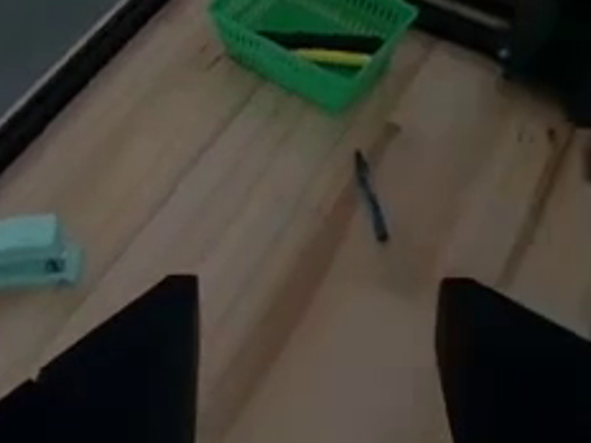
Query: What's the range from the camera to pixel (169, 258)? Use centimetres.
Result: 62.7
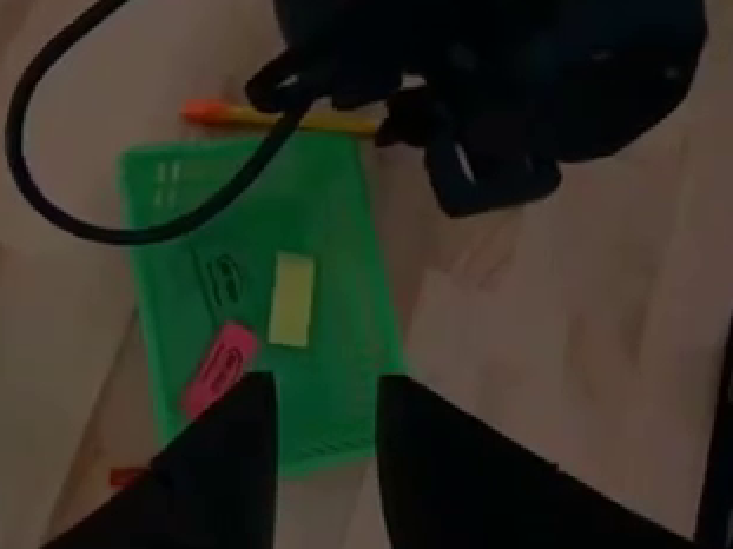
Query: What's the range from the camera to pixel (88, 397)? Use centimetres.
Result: 35.4
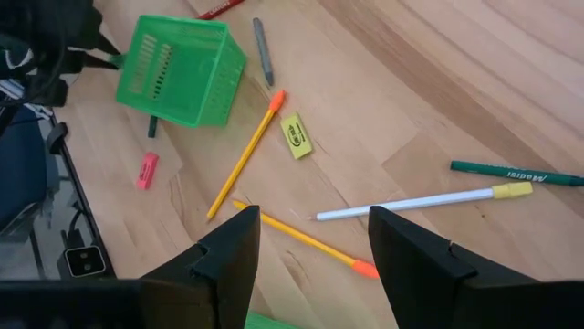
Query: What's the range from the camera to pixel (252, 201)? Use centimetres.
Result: 33.0
